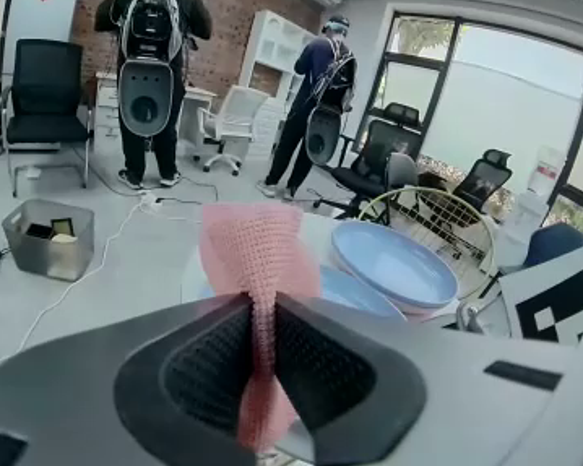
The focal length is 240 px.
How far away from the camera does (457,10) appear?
72.65 inches

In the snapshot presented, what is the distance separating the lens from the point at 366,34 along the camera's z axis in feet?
8.501

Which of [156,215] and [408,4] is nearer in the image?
[156,215]

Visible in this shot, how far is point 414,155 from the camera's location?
2.846 meters

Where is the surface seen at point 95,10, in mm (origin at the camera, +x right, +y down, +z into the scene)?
(-1811, -1967, 1211)

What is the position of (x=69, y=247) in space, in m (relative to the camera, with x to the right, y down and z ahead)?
(-0.826, 0.105, 0.729)

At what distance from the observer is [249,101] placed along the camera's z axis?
1.964 metres

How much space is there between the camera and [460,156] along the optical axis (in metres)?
2.554

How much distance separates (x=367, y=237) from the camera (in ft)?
1.723

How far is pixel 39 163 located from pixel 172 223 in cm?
124.5

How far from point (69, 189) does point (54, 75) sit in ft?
2.529

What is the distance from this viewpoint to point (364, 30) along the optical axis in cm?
257.4

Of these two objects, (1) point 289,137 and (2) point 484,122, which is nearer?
(1) point 289,137

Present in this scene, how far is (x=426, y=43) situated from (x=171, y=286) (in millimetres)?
3722

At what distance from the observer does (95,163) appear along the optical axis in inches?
61.35

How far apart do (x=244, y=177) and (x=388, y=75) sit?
2.495 meters

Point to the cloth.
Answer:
[255, 254]

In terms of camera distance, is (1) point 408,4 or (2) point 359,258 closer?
(2) point 359,258
